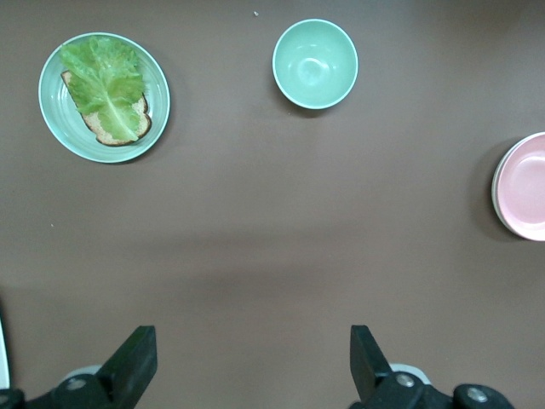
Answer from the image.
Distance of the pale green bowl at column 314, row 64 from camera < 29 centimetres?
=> No.
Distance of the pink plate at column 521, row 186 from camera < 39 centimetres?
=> No.
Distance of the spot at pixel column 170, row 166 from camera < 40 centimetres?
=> No.
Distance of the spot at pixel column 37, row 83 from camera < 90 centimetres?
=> Yes.
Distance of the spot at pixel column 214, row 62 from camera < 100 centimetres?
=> Yes.
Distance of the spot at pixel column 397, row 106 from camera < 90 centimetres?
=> Yes.
